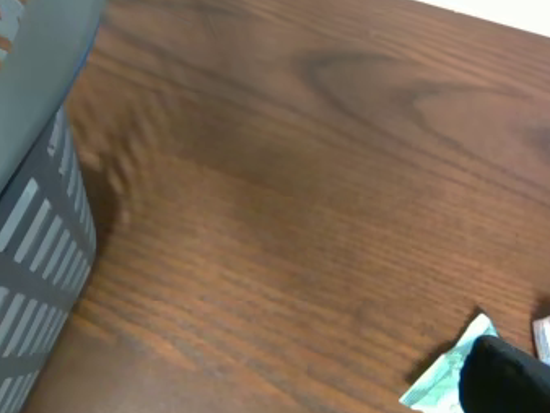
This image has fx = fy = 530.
How far are the pincers' tips from the packet at pixel (433,395)?
Answer:
Close to 30 cm.
